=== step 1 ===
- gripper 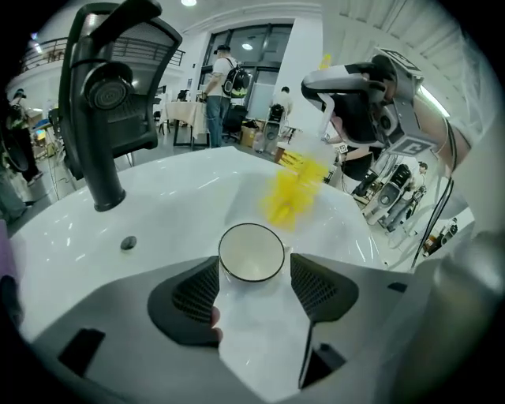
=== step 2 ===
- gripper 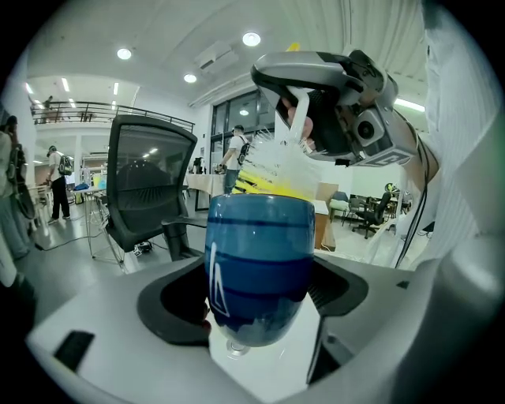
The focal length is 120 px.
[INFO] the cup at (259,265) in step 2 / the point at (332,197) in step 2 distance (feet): 12
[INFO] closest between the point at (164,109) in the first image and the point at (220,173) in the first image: point at (220,173) in the first image
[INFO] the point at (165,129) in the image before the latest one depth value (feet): 8
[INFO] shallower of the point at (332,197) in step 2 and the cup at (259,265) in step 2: cup at (259,265) in step 2
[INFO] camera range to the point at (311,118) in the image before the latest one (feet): 8
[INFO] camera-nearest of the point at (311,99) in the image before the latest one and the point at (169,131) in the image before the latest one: point at (311,99) in the image before the latest one
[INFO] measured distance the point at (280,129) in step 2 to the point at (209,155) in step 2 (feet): 10
